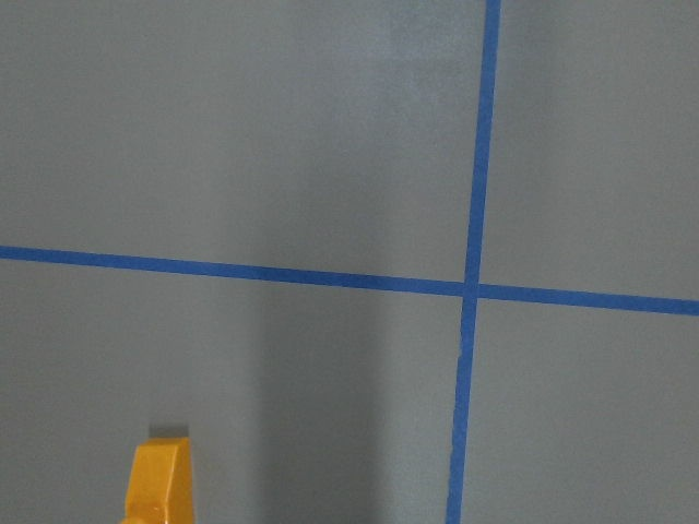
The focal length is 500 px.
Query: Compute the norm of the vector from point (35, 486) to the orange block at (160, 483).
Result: 123 millimetres
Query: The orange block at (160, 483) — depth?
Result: 341 millimetres
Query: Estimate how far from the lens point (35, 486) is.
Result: 385 millimetres
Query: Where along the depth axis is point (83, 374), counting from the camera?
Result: 383 millimetres
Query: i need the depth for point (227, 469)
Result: 368 millimetres
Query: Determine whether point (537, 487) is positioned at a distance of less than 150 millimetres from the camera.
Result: no
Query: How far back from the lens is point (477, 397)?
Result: 348 millimetres
